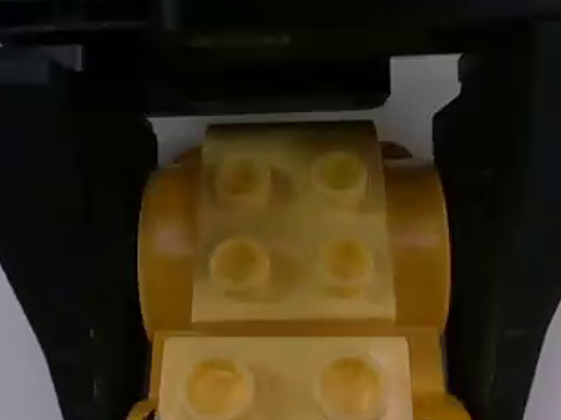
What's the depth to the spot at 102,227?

0.106 meters

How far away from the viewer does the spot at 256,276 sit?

0.108 meters

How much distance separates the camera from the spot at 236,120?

0.174 meters

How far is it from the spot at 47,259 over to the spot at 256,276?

0.031 meters

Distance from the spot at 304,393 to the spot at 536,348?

0.040 meters

